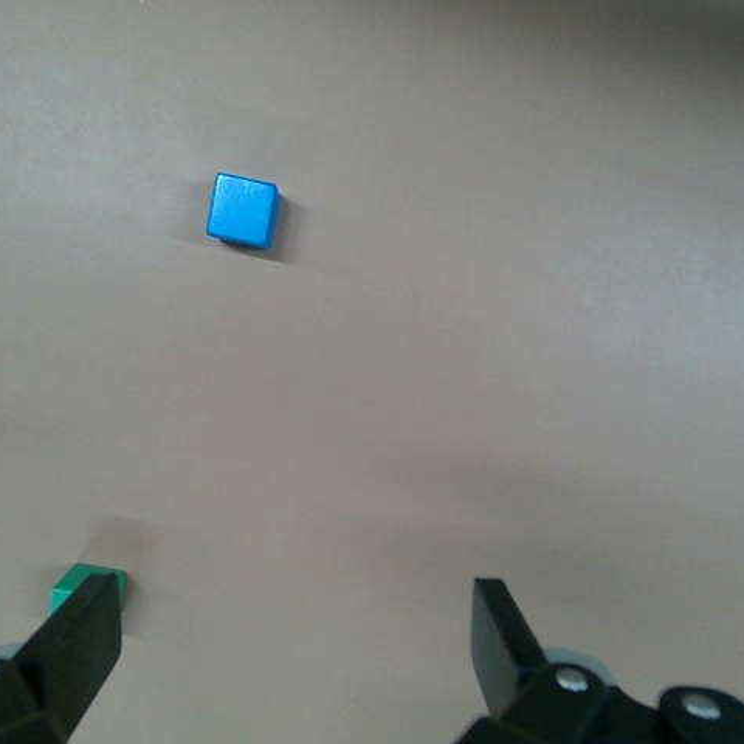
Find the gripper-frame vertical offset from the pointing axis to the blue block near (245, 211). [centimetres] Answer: Shift 15.3 cm up.
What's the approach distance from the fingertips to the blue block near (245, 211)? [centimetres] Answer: 34.4 cm or so.
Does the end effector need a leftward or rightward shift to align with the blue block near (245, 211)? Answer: Left, judging by the image.
